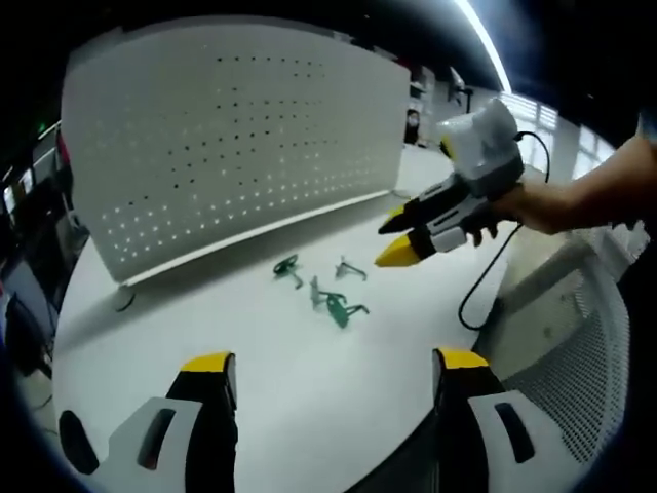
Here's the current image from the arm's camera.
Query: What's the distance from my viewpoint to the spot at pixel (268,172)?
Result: 34.2 cm.
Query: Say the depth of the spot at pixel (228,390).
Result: 7.7 cm.
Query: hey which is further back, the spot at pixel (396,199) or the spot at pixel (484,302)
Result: The spot at pixel (396,199).
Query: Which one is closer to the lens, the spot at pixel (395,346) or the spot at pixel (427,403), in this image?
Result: The spot at pixel (427,403).
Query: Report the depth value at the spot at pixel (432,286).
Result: 29.5 cm.
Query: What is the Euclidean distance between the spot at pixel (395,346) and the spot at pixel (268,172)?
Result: 32.2 cm.
